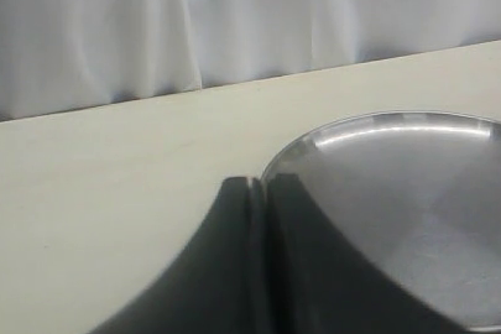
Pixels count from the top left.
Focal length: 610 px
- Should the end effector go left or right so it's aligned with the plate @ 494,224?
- right
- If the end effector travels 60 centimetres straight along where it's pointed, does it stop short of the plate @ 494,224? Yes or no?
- no
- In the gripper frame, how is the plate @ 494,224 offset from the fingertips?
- right by 16.1 centimetres; down by 16.8 centimetres; forward by 26.4 centimetres
